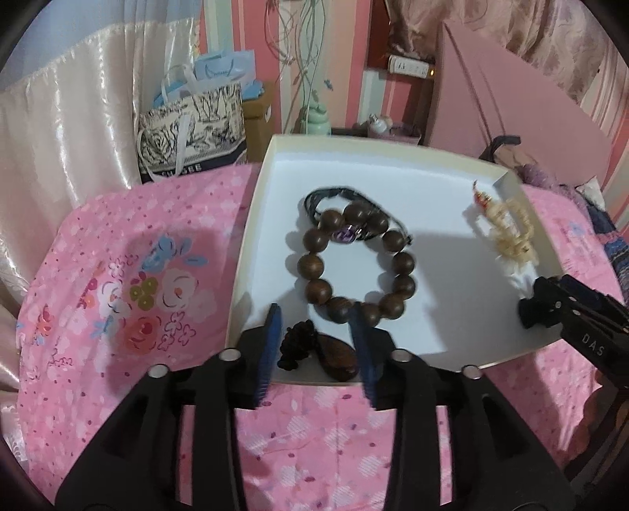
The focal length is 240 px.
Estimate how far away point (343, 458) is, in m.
0.111
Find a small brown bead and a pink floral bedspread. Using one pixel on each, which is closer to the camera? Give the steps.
Small brown bead: at (309, 265), depth ≈ 17.1 cm
Pink floral bedspread: at (129, 290), depth ≈ 14.6 cm
Depths: 14.6 < 17.1
Closer: pink floral bedspread
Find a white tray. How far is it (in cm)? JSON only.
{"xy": [459, 318], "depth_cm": 16.9}
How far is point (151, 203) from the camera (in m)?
0.227
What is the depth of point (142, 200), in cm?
23.2
